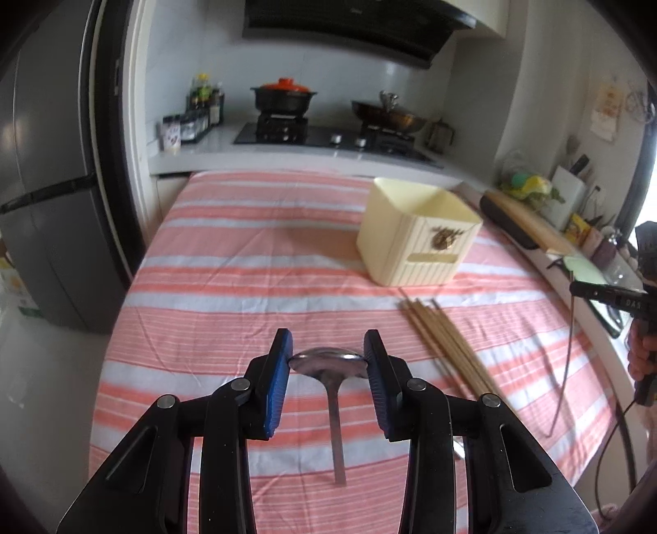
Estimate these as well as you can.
[INFO] Euclidean the spot at pixel (518, 284)–the spot at pixel (310, 93) (m): 0.880
[INFO] straight-line distance the spot at pixel (499, 329) to the spot at pixel (290, 449) (m): 0.356
[INFO] measured depth of the spot at pixel (310, 93) (m): 0.752
[INFO] 3D dist the spot at pixel (403, 201) to the spot at pixel (441, 336) (m): 0.234
